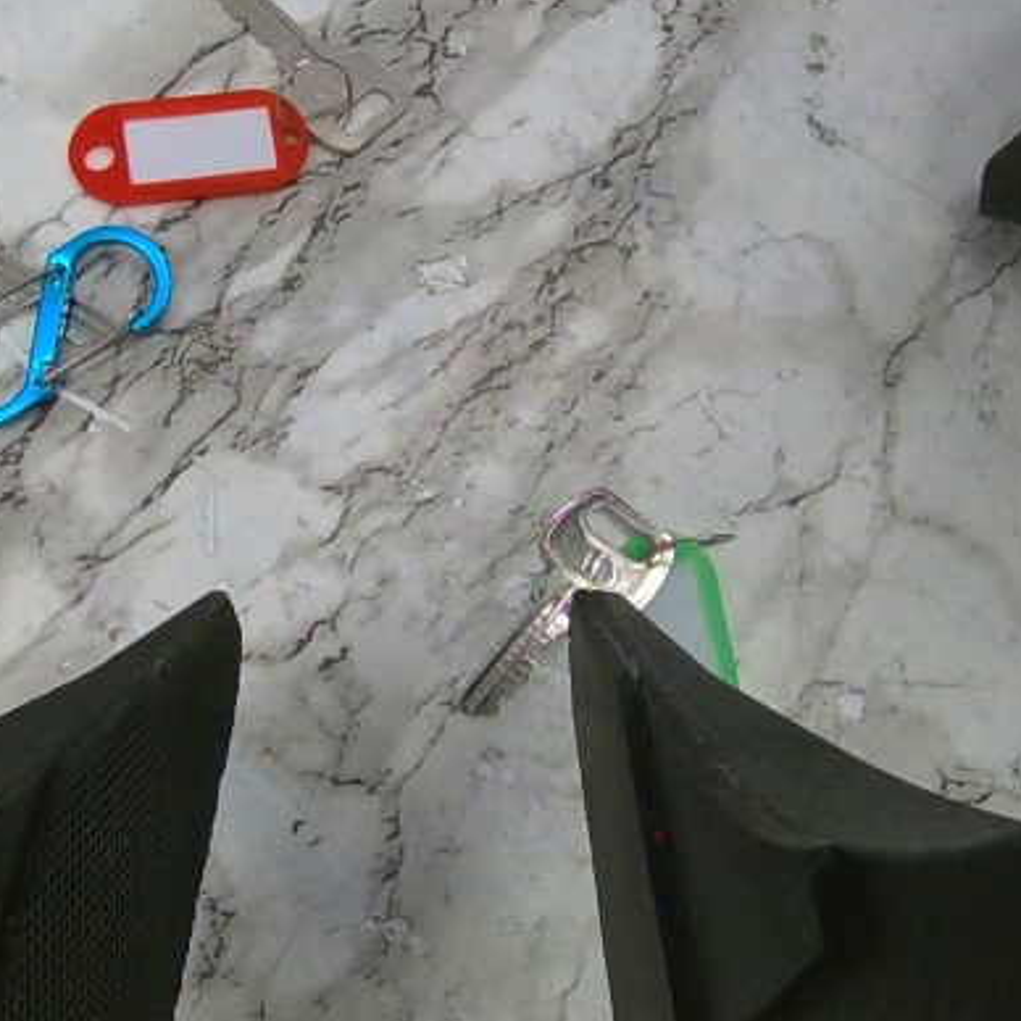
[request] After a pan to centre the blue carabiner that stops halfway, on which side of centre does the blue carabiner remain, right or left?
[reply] left
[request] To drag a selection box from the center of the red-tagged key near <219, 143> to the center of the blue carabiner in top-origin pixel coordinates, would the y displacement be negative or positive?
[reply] positive
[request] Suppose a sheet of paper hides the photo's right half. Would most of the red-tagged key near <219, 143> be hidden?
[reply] no
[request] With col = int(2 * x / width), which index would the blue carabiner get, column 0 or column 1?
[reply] column 0
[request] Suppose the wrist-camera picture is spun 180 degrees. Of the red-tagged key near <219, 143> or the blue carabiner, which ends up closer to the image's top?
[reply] the blue carabiner
